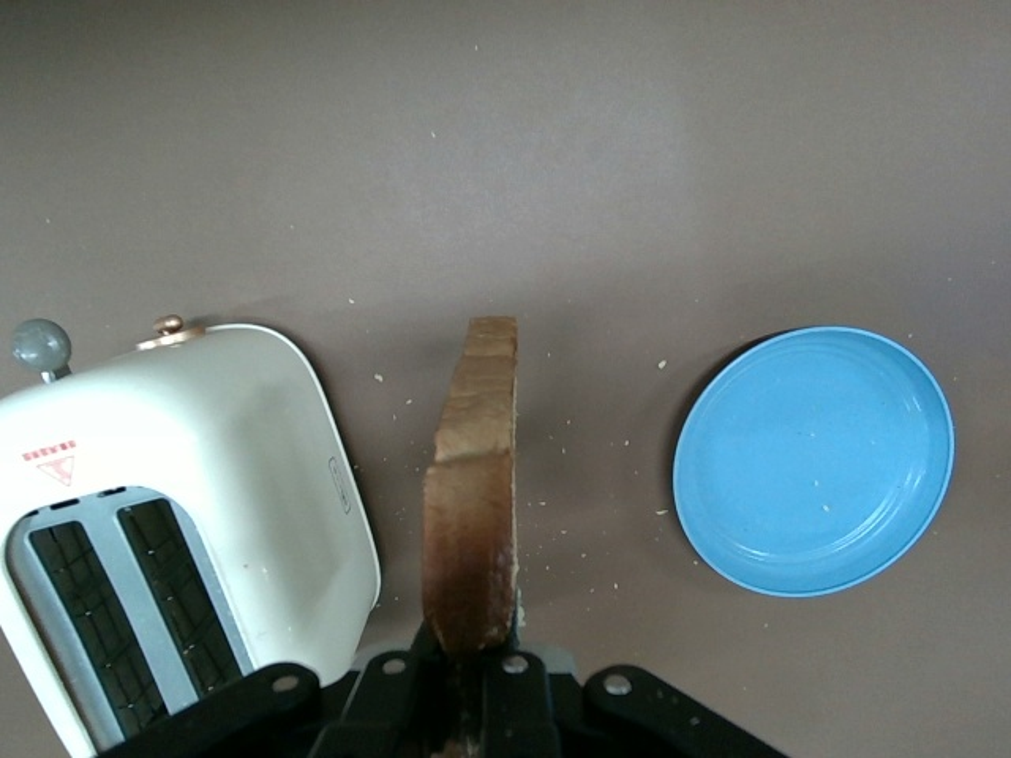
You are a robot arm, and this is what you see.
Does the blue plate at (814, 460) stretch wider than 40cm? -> no
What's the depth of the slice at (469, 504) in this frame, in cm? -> 12.8cm
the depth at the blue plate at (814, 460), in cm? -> 44.1cm
